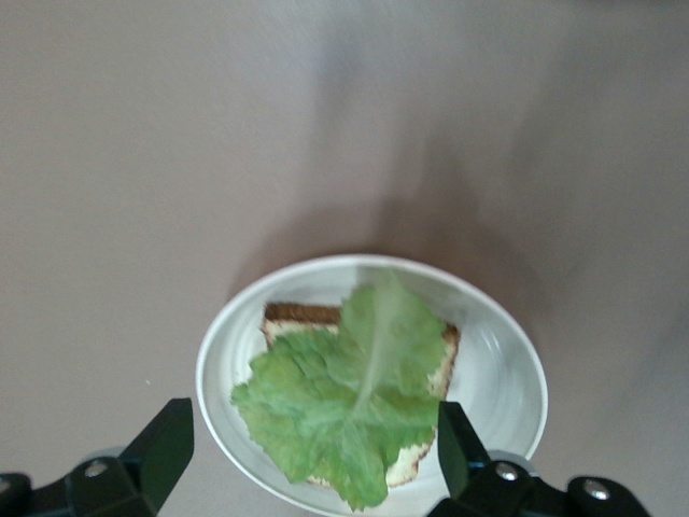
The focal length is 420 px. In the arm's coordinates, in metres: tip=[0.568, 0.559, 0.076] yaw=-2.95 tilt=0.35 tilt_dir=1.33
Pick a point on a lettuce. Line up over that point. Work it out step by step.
Lettuce: at (331, 404)
Spot straight below the gripper: (340, 333)
Gap right in the image ≈ -0.001 m
Gap up in the image ≈ -0.028 m
Image right, in the arm's axes = (cos(yaw), sin(yaw)) = (cos(-2.95), sin(-2.95)) = (-0.982, -0.190)
Image up, in the arm's axes = (-sin(yaw), cos(yaw)) = (0.190, -0.982)
Move = gap right × image right + gap up × image up = -0.001 × (-0.982, -0.190) + (-0.028) × (0.190, -0.982) = (-0.004, 0.028) m
Goal = tip + move = (0.568, 0.559) + (-0.004, 0.028) = (0.564, 0.587) m
Length of the move = √((-0.004)² + 0.028²) = 0.028 m
Lined up to begin with (within 0.02 m)? 0.028 ≥ 0.02, so no
